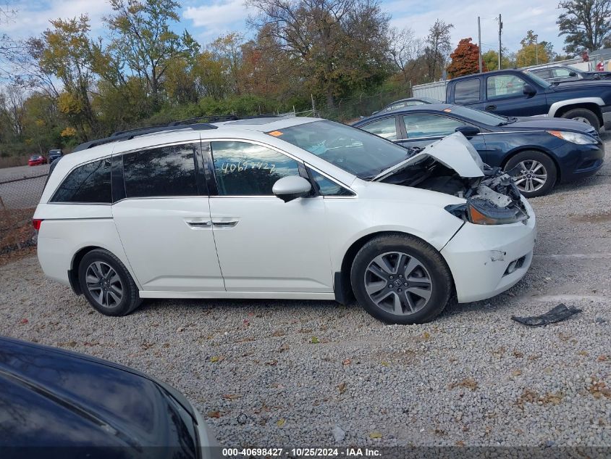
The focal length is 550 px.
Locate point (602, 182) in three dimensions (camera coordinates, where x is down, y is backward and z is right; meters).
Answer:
(-0.71, -8.24, 4.47)

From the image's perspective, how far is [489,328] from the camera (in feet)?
13.2

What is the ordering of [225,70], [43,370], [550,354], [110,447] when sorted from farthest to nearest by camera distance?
[225,70] → [550,354] → [43,370] → [110,447]

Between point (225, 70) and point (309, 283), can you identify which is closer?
point (309, 283)

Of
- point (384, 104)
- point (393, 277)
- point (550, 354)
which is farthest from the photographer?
point (384, 104)

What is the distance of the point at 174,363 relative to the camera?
4.32 meters

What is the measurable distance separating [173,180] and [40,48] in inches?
460

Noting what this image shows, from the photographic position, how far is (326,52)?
3906 centimetres

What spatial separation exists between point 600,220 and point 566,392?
3.96 meters

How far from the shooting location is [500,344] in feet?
12.4

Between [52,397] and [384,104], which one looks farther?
[384,104]

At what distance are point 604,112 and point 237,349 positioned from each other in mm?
10318

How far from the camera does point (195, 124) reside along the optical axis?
5433 mm

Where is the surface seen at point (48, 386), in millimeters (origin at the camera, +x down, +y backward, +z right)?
(627, -2181, -1027)

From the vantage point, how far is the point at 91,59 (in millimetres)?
44676

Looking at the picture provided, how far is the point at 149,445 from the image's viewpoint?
1972 mm

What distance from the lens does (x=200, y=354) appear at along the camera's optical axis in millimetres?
4406

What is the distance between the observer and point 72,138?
5214 centimetres

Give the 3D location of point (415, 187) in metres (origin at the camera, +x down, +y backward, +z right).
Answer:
(-0.36, -4.67, 0.94)

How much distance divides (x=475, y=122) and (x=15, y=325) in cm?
655

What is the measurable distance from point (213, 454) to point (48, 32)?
46440mm

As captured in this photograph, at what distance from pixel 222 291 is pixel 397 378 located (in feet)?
6.29

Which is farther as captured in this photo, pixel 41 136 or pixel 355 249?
pixel 41 136
